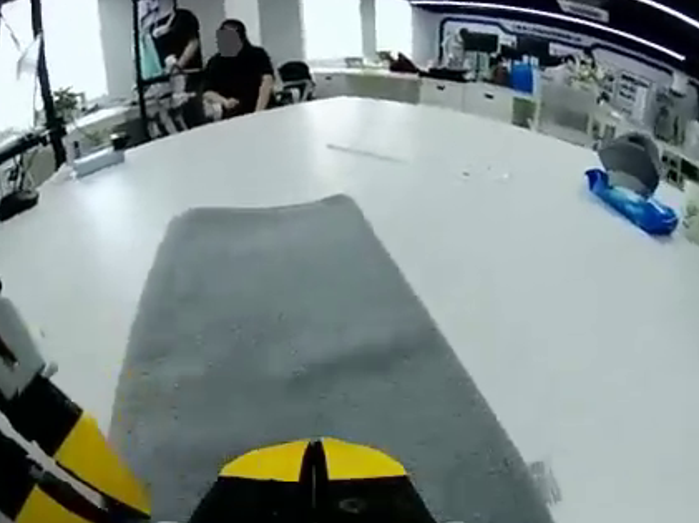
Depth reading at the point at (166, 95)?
1.92 m
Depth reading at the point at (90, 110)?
2.31 m
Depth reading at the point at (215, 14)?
3.72 m
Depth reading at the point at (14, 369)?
0.07 m
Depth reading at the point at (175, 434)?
0.14 m
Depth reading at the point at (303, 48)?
4.04 m
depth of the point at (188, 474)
0.12 m
